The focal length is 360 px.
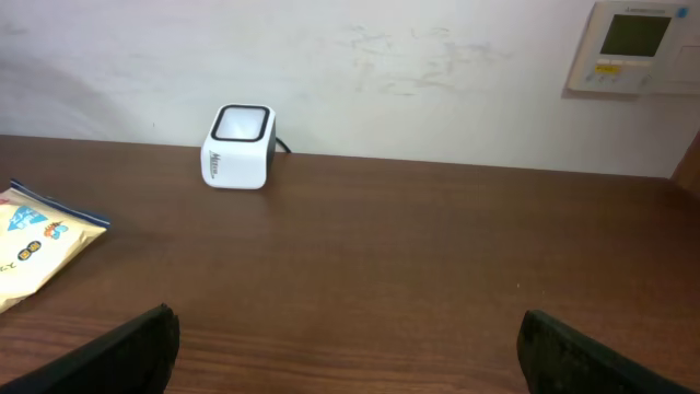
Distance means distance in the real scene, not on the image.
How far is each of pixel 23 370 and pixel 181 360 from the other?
0.352 ft

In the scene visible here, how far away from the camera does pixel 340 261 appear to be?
0.381 meters

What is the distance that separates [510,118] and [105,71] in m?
0.666

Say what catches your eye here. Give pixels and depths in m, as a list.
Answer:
- yellow packet (32, 246): 0.326 m
- white scanner (237, 147): 0.479 m

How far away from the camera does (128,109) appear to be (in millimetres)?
603

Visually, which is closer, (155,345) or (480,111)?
(155,345)

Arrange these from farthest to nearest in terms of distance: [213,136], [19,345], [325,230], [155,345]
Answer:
[213,136] > [325,230] > [19,345] > [155,345]

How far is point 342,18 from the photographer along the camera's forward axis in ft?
1.693

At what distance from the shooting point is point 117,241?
38.7 centimetres

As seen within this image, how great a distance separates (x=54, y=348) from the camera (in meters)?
0.270

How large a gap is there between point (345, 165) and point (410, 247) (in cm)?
23.2

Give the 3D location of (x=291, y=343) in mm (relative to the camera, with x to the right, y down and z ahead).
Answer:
(-45, 120, 287)

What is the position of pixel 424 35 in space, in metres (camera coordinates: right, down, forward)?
(0.115, -0.236, 0.522)

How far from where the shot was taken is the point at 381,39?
52.9 cm

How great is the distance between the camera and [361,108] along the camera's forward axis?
0.584m

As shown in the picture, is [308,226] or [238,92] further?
[238,92]

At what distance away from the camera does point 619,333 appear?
0.315 m

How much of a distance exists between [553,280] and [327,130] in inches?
15.68
